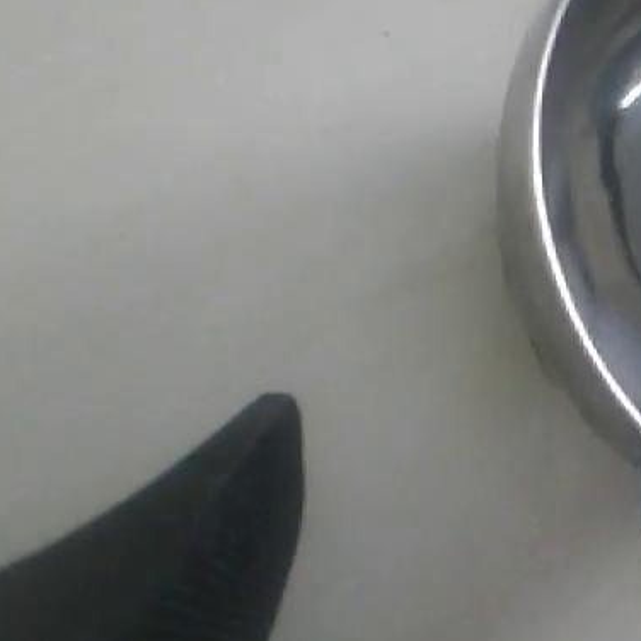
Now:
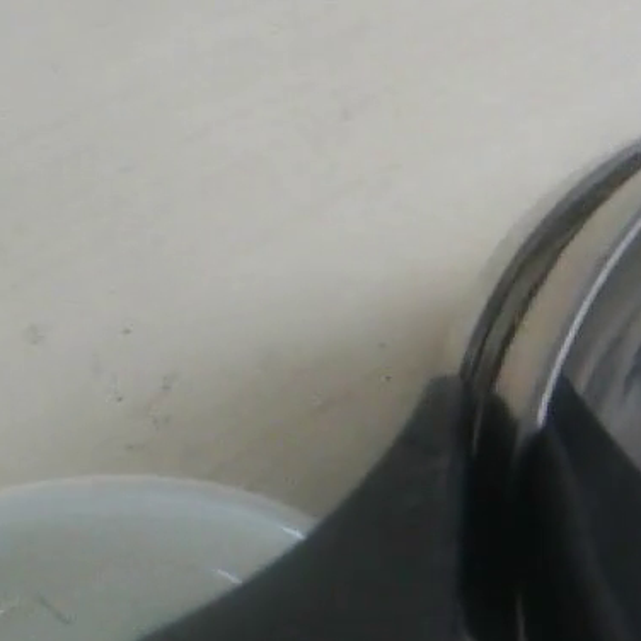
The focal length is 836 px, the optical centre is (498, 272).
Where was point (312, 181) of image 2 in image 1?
out of view
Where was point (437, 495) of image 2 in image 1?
on the gripper
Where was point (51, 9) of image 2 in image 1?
out of view
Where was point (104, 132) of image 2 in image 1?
out of view
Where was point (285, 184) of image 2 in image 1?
out of view
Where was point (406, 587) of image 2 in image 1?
on the gripper
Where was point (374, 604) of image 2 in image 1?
on the gripper
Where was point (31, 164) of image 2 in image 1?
out of view
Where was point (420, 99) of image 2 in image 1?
out of view
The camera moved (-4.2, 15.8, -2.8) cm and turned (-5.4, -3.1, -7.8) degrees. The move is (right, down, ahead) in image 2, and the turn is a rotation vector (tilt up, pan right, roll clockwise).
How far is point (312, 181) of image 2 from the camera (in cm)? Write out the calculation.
Same point in image 1: out of view, so can't triangulate
Estimated depth ~ 19.3 cm
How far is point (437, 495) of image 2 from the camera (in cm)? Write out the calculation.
Same point in image 1: it moves with the camera, so can't triangulate
Estimated depth ~ 8.5 cm
